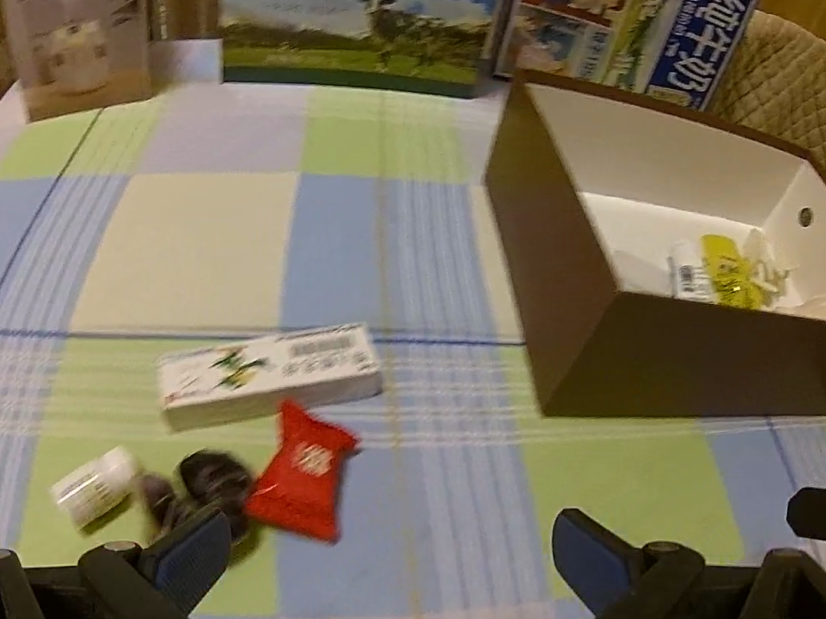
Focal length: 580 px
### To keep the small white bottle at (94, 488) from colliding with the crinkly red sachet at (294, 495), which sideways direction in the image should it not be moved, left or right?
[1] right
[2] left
1

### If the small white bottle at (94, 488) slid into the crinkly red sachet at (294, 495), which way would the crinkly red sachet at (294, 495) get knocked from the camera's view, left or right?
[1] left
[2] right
2

